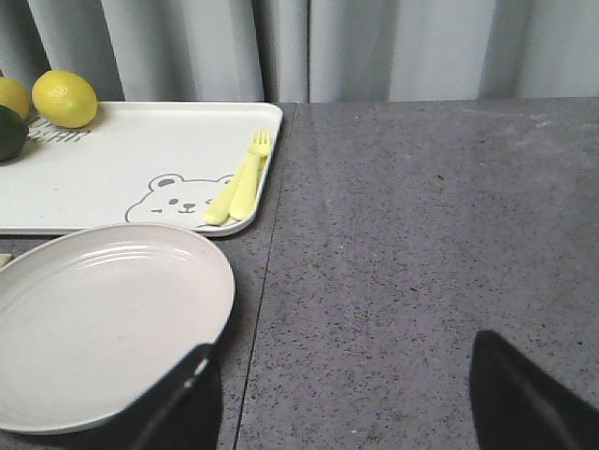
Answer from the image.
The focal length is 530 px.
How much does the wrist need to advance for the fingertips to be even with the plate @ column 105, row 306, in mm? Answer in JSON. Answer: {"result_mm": 275}
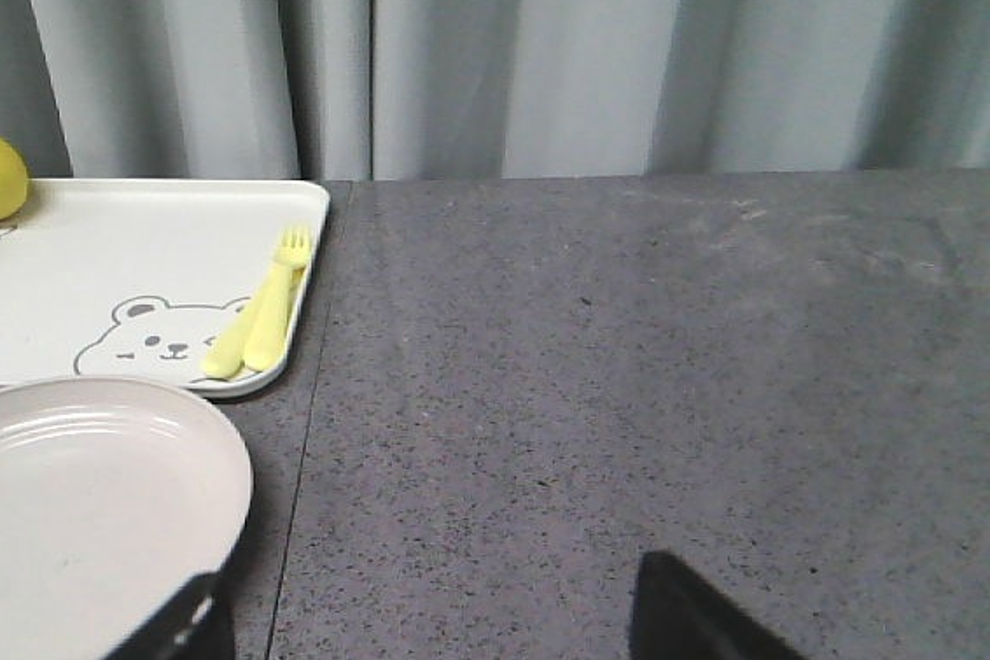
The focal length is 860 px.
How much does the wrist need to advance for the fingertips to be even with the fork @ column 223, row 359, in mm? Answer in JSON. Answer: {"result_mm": 379}
